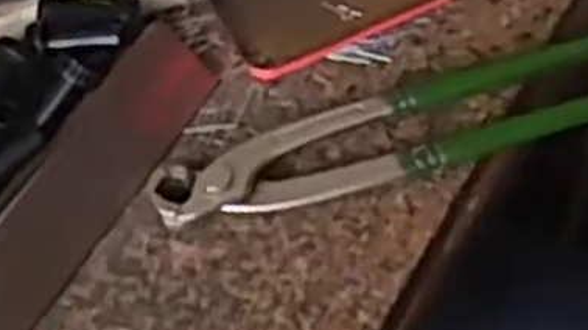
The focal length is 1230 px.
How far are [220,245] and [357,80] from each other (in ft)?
0.30

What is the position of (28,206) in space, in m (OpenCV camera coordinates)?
(-0.100, 0.015, 0.478)

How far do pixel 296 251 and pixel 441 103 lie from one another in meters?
0.08

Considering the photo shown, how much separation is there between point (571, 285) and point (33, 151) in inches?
11.44

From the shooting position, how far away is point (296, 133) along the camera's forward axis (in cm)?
48.6

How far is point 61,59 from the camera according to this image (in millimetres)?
494

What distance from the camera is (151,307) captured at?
18.36 inches

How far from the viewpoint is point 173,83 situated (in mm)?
502

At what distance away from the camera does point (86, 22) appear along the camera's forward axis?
0.50m

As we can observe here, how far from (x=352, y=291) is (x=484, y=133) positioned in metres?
0.08

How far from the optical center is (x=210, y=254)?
475 millimetres

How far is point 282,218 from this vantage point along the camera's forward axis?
1.564ft

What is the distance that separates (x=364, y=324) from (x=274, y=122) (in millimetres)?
97

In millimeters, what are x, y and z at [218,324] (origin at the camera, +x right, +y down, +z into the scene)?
(-27, 59, 460)

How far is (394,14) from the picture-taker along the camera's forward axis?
52.3 cm

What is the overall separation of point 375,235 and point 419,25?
101 mm

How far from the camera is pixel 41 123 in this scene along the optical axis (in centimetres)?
48.3

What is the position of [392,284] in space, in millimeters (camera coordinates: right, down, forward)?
(37, 45, 463)
